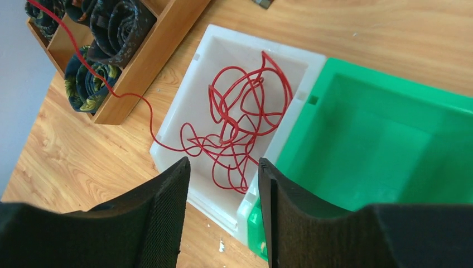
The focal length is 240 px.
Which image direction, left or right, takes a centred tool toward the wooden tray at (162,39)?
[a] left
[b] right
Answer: [a] left
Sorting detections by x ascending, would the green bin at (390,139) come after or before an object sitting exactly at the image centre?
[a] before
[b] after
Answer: [b] after
